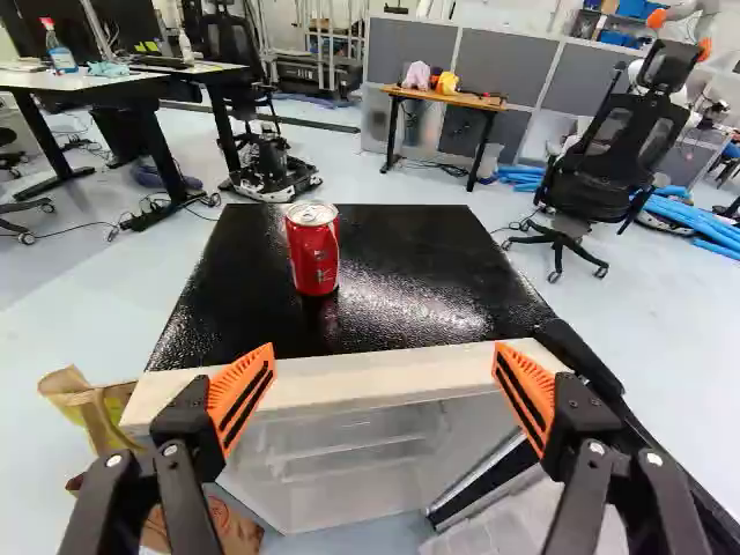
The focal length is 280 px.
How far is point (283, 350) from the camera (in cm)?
28.8
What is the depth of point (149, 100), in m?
1.452
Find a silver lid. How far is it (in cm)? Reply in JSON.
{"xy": [309, 214], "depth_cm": 29.7}
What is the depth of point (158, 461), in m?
0.099
